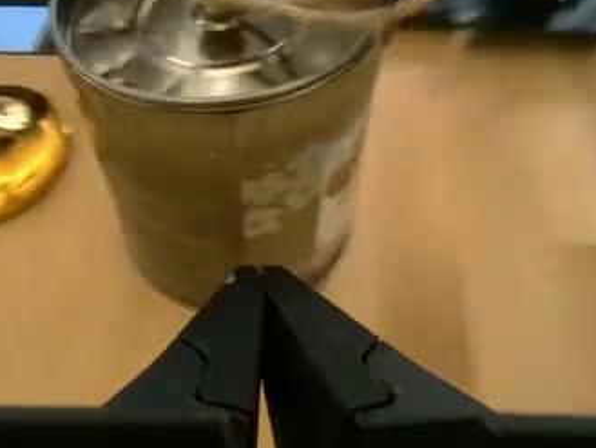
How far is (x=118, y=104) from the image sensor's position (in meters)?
0.116

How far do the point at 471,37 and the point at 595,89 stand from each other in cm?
9.3

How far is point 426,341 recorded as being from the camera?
33.5cm

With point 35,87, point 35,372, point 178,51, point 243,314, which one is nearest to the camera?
point 243,314

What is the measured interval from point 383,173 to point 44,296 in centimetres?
26.3

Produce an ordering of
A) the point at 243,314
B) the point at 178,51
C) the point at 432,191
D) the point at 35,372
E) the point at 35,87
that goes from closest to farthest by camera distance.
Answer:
1. the point at 243,314
2. the point at 178,51
3. the point at 35,372
4. the point at 35,87
5. the point at 432,191

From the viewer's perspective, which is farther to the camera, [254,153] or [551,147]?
[551,147]

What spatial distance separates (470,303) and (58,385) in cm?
24.7

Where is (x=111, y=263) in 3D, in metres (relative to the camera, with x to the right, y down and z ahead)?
(-0.061, 0.013, 0.187)

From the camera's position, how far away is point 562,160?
408mm

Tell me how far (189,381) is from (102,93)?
0.074 meters

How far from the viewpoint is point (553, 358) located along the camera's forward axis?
1.098ft

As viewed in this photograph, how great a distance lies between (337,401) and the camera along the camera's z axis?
0.063 meters

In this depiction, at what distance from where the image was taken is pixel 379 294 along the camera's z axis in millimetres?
349

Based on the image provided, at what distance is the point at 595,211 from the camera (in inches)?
15.25

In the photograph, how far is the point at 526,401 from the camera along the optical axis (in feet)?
1.053

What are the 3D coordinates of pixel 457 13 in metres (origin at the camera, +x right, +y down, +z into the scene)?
(0.118, -0.159, 0.456)

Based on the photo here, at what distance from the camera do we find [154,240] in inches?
6.18

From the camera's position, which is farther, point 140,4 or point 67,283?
point 67,283

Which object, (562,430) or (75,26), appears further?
(75,26)

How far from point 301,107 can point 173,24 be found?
36 millimetres

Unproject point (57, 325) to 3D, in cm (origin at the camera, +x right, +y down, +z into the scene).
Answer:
(-7.4, 3.2, 17.4)

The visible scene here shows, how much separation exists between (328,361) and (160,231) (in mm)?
91
